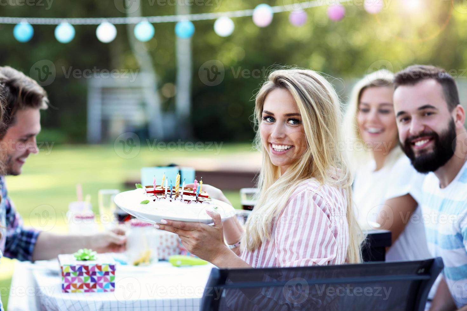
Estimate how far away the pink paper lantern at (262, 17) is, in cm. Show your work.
Endpoints: (262, 3), (262, 27)
Actual size: about 24.1 cm
Size in the image = 27 - 3 = 24 px
Focal length: about 480 px
Depth = focal length * actual size / size in the image = 480 * 24.1 / 24 = 482.0 cm
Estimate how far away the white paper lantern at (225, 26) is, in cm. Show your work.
Endpoints: (213, 26), (234, 26)
Actual size: about 21.8 cm
Size in the image = 234 - 213 = 21 px
Depth = focal length * actual size / size in the image = 480 * 21.8 / 21 = 498.3 cm
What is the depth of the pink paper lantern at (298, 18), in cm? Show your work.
Endpoints: (289, 17), (307, 17)
Actual size: about 21.2 cm
Size in the image = 307 - 289 = 18 px
Depth = focal length * actual size / size in the image = 480 * 21.2 / 18 = 565.3 cm
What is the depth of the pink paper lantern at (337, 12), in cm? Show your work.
Endpoints: (327, 12), (345, 12)
Actual size: about 19.5 cm
Size in the image = 345 - 327 = 18 px
Depth = focal length * actual size / size in the image = 480 * 19.5 / 18 = 520.0 cm
